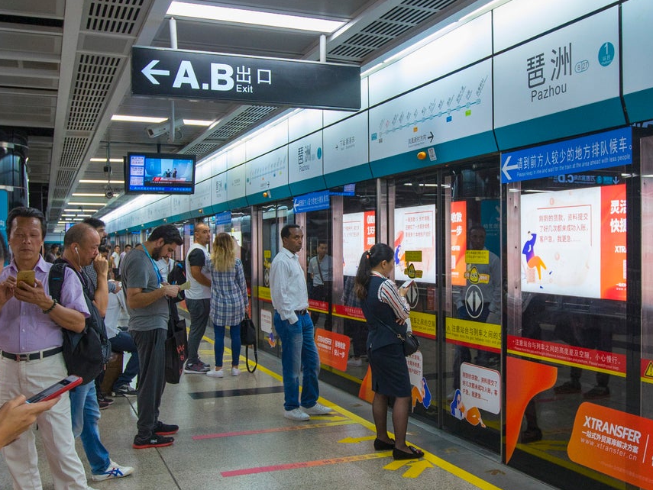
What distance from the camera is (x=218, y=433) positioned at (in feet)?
21.7

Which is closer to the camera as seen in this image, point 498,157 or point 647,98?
point 647,98

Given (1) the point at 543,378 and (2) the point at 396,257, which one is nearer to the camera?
(1) the point at 543,378

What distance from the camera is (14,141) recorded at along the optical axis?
13.7 meters

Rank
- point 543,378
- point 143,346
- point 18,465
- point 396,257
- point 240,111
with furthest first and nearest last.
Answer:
point 240,111, point 396,257, point 143,346, point 543,378, point 18,465

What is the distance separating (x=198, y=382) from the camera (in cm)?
925

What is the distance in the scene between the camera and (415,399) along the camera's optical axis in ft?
23.1

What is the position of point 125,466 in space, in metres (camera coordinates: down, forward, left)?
(1.59, 5.68, 1.39)

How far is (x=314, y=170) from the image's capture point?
31.6 feet

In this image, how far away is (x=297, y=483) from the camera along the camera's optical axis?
5.12m

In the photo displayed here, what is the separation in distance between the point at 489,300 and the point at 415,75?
2.38m

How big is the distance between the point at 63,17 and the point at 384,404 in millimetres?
4075

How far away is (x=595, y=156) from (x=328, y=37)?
3028 millimetres

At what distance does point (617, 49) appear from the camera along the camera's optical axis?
426 centimetres

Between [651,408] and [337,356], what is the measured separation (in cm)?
524

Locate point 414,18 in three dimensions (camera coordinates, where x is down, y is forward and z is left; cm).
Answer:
(-182, 610, -73)

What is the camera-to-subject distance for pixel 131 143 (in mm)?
14769

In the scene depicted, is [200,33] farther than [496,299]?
Yes

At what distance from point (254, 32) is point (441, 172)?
2.05 m

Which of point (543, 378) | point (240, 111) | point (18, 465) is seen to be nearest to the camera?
point (18, 465)

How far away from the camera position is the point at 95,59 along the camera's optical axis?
7728 millimetres

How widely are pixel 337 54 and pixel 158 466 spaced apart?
3.95m

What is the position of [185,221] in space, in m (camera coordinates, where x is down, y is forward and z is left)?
(-0.52, 18.52, 3.16)
